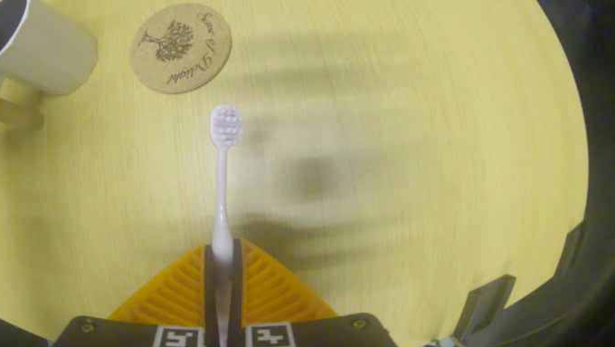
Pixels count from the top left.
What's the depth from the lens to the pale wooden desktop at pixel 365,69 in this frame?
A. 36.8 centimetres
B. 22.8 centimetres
B
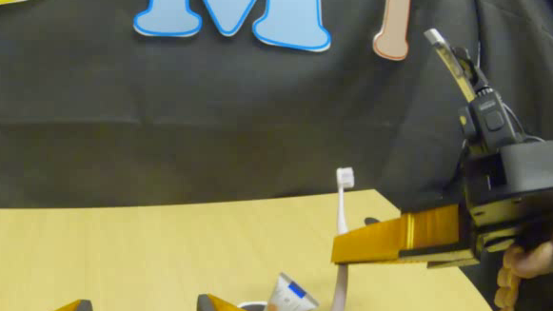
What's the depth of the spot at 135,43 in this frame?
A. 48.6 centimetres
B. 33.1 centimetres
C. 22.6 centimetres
A
